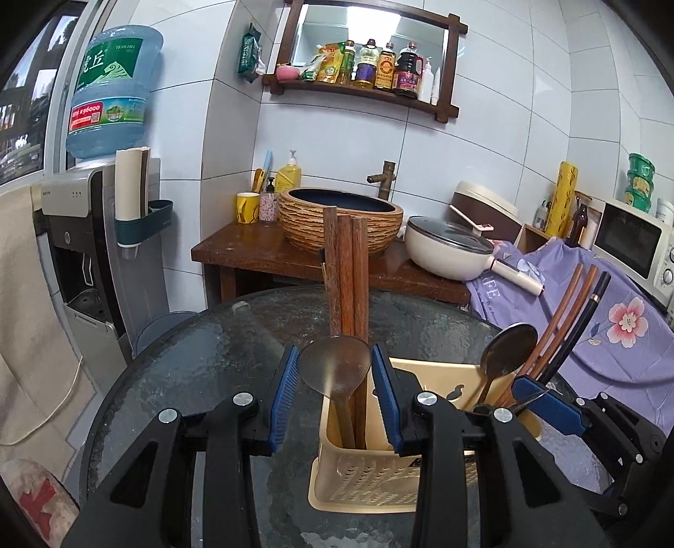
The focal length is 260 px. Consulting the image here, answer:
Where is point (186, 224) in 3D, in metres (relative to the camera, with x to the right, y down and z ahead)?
(-0.450, -0.178, 0.668)

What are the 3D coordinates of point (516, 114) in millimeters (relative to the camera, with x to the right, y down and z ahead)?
(813, -766, 763)

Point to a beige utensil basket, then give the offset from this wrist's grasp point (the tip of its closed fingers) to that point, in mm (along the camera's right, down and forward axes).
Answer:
(358, 481), offset (13, 84, -9)

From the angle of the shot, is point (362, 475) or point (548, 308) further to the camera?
point (548, 308)

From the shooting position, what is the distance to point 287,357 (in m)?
0.109

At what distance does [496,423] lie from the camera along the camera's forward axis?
6.0 cm

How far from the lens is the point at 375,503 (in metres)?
0.157

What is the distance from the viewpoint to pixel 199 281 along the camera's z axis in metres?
0.753

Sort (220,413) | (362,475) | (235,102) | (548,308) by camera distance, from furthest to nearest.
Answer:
1. (235,102)
2. (548,308)
3. (362,475)
4. (220,413)

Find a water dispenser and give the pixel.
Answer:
[80,235]

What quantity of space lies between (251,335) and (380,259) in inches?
18.86

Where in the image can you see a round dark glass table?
(202,362)

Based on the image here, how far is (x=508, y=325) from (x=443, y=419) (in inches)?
28.37

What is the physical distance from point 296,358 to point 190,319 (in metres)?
0.356

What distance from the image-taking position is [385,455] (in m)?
0.100

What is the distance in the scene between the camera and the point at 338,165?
37.59 inches

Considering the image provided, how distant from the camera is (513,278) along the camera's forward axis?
610 millimetres

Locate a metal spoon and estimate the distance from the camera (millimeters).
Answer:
[334,371], 119 millimeters

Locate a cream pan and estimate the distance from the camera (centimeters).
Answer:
(446, 249), 62.9 centimeters

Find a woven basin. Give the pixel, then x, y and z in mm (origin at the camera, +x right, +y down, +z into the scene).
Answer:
(305, 223), at (-80, -155, 650)

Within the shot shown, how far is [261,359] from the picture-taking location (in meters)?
0.348

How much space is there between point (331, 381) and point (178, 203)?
2.477ft

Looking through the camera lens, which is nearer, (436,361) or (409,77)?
(436,361)
